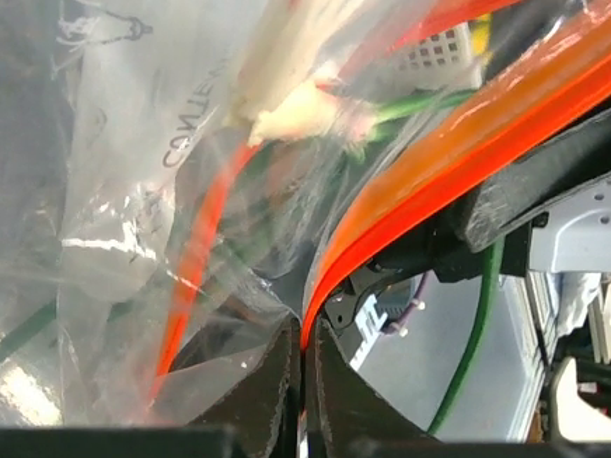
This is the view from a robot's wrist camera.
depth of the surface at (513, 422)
80.3cm.
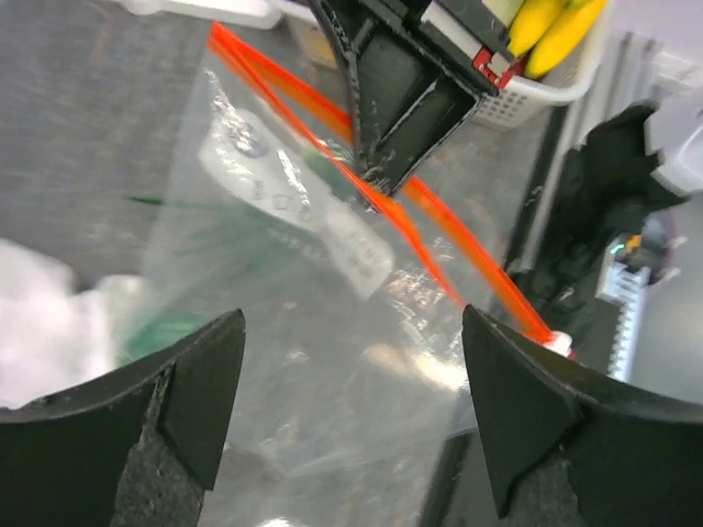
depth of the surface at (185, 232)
45.0cm.
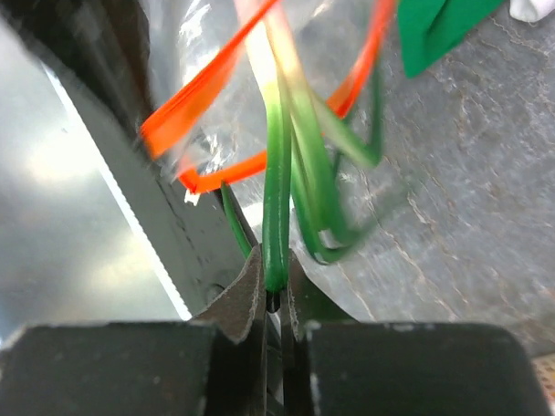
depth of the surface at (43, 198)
47.6cm.
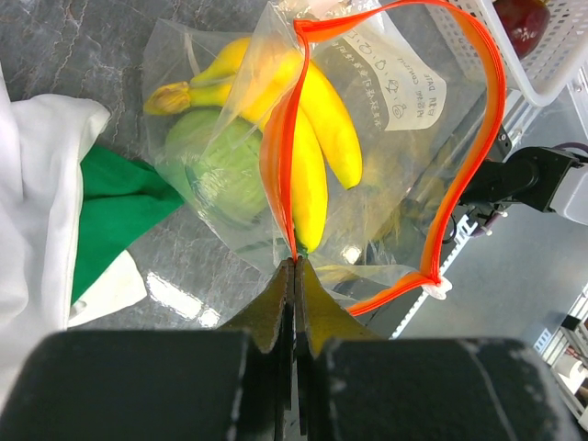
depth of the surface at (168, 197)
33.5cm.
